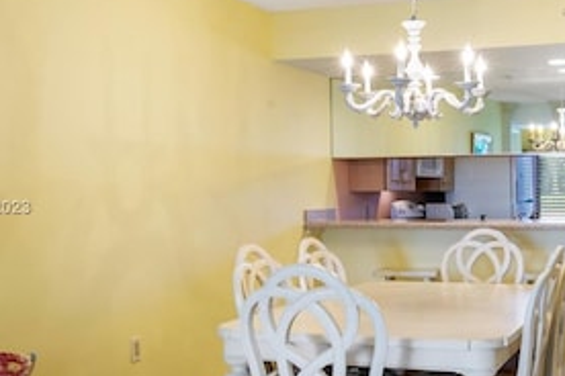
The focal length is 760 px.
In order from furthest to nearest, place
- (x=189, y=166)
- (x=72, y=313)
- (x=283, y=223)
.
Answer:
(x=283, y=223), (x=189, y=166), (x=72, y=313)

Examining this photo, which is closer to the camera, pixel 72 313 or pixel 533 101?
pixel 72 313

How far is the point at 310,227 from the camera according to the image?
525cm

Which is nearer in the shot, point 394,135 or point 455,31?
point 455,31

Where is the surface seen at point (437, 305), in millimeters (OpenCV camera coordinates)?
(644, 492, 3118)

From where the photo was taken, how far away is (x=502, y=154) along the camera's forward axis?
5128 millimetres

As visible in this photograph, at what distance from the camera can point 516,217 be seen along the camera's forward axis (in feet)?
16.9

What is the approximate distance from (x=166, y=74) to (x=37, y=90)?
0.82m

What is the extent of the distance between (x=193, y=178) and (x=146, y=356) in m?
0.95

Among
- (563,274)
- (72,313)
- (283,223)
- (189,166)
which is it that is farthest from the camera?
(283,223)

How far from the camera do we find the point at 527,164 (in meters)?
5.07

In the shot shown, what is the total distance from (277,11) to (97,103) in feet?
5.52

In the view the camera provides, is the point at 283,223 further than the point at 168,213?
Yes

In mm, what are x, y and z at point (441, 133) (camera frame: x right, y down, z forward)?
(1152, -395, 5444)

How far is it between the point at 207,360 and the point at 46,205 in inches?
55.5

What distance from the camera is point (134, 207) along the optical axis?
3.80 metres

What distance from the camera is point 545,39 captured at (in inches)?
166

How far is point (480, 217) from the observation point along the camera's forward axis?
5.30m

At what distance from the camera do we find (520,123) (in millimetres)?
5249

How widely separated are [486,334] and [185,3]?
2.54 meters

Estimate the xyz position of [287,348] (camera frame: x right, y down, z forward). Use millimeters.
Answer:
(21, 478, 2289)

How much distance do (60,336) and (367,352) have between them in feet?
5.02

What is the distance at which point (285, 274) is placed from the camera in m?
2.28
